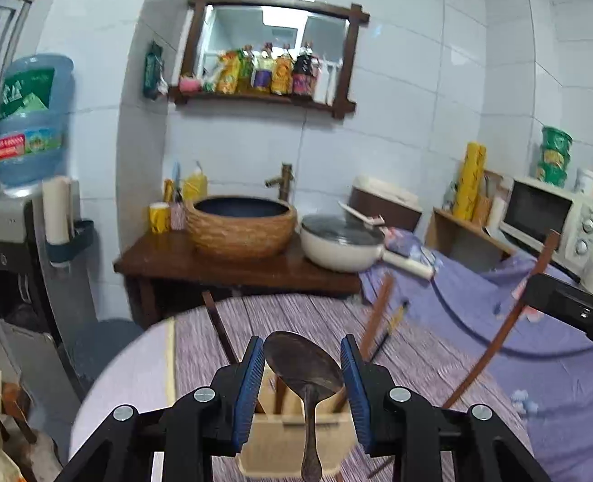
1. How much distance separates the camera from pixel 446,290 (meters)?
0.77 m
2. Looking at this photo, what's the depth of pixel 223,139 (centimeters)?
110 cm
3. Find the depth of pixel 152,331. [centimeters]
48 cm
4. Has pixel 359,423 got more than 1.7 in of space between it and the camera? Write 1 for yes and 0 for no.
1
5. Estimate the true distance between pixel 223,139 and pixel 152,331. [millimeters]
864 mm
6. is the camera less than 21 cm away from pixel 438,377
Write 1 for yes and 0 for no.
0
